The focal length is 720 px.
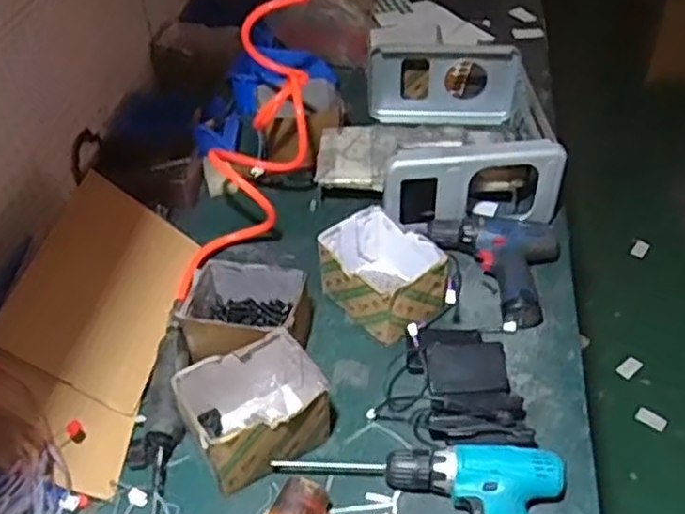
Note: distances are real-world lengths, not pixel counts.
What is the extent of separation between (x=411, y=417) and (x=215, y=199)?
50.4cm

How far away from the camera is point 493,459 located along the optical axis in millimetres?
753

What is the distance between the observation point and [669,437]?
1665 millimetres

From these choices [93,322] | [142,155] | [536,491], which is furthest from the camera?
[142,155]

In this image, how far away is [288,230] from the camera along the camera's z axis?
1.132 metres

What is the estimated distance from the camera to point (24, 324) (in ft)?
2.630

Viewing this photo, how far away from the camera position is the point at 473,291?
39.32 inches

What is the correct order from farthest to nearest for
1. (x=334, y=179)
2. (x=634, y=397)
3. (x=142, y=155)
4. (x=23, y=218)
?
(x=634, y=397), (x=142, y=155), (x=334, y=179), (x=23, y=218)

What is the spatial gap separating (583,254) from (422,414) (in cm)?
148.8

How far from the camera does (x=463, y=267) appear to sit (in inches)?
40.47

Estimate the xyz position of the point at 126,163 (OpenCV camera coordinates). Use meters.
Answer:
(-0.352, -0.153, 1.208)

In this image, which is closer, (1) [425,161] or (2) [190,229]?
(1) [425,161]

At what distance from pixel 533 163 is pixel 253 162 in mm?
410

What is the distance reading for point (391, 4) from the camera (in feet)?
5.423

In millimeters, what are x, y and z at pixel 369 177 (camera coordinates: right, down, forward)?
(42, -121, 1099)

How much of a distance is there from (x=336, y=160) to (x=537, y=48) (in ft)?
1.973

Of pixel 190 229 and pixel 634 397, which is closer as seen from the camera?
pixel 190 229

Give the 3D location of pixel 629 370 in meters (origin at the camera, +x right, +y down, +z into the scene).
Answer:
(0.736, 0.292, 1.812)

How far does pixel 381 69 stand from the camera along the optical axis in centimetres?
128.1

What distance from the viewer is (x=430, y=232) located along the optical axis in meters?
1.053

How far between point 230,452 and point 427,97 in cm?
83.3

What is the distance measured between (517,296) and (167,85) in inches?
28.52

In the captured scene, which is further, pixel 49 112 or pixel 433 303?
pixel 49 112
